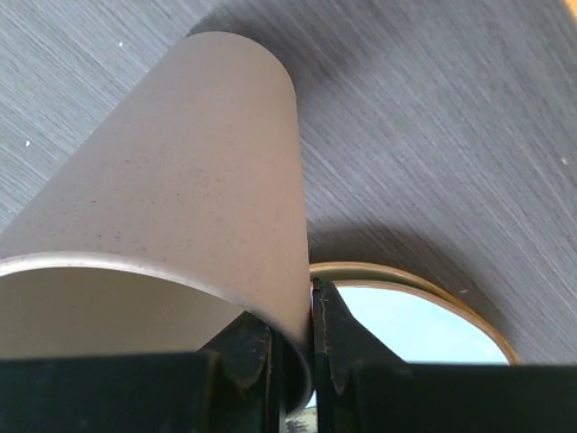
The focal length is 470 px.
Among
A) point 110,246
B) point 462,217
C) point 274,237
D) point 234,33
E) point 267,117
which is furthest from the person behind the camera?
point 462,217

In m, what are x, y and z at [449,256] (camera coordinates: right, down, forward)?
(0.089, 0.022, 0.252)

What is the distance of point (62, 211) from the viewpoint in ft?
0.316

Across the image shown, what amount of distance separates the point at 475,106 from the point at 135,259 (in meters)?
0.174

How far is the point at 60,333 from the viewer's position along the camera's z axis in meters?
0.130

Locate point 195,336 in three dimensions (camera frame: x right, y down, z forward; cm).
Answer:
(-3.1, 4.1, 15.8)

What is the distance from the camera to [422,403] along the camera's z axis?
0.032 metres

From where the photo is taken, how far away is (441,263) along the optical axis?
256 millimetres

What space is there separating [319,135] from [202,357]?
0.190 metres

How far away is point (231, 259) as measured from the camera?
0.094 metres

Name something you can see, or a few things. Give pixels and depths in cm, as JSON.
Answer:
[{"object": "beige cup", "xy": [155, 217], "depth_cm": 9.3}]

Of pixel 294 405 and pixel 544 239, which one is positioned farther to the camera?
pixel 544 239

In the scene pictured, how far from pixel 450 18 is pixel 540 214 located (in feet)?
0.364

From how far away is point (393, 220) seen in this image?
0.800 feet

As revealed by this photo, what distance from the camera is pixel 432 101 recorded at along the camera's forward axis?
0.207m

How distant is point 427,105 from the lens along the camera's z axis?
0.208 meters

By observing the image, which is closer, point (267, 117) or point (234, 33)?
point (267, 117)

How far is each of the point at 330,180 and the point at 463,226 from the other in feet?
0.247
